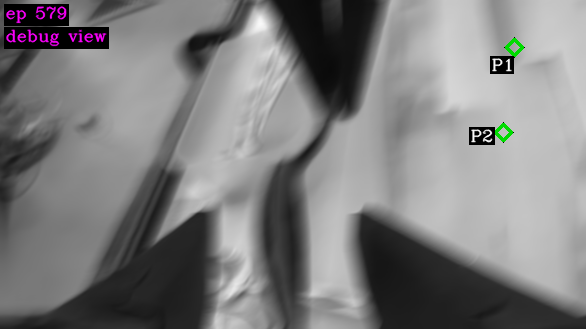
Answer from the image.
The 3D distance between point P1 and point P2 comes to 0.10 m.
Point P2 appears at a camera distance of 0.34 m.
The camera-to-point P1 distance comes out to 0.39 m.
